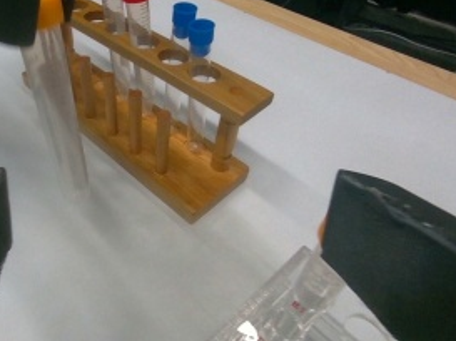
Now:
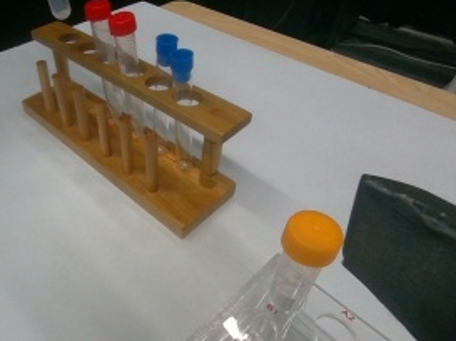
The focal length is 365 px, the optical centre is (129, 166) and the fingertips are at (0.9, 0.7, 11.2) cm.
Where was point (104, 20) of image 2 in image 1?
out of view
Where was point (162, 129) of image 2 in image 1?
[173, 108]
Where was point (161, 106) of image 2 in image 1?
[175, 82]
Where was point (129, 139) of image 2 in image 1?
[138, 117]
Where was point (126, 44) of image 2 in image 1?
[138, 13]
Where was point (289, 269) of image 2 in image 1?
[318, 264]
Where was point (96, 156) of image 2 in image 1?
[101, 134]
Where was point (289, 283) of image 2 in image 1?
[317, 279]
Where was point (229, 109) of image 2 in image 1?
[249, 87]
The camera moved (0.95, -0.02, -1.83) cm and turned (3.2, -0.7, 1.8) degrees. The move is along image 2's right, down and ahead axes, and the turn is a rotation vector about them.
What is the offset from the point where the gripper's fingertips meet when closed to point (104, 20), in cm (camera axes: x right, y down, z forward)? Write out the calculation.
Match in image 1: out of view, so can't triangulate
Estimated depth: about 29.6 cm
Right of the camera = (x - centre x) * depth / focal length = (104 - 129) * 29.6 / 365 = -2.0 cm
Down from the camera = (y - centre y) * depth / focal length = (20 - 166) * 29.6 / 365 = -11.8 cm
From the fingertips = (right, down, depth) - fingertips = (-2.0, -11.8, 29.6) - (0.9, 0.7, 11.2) = (-2.9, -12.5, 18.4) cm
If I closed now, would that point be between the fingertips? no
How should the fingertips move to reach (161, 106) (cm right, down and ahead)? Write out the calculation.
Match in image 1: (175, 82)
Lens distortion: small
Corrected for the turn = (175, 82) rotated by (-3.2, 0.7, -1.8) degrees = (177, 102)
Disparity in x = 177 - 161 = 16 px
Pixels from centre = 177 - 129 = 48 px
Depth = (focal length * move right - pixels from centre * move ahead) / disparity = (365 * 0.95 - 48 * (-1.83)) / 16 = (346.75 - (-87.84)) / 16 = 434.59 / 16 = 27.2 cm
Right of the camera = (x - centre x) * depth / focal length = (161 - 129) * 27.2 / 365 = 2.4 cm
Down from the camera = (y - centre y) * depth / focal length = (106 - 166) * 27.2 / 365 = -4.5 cm
From the fingertips = (right, down, depth) - fingertips = (2.4, -4.5, 27.2) - (0.9, 0.7, 11.2) = (1.5, -5.2, 16.0) cm
If I closed now, would that point be between the fingertips? no
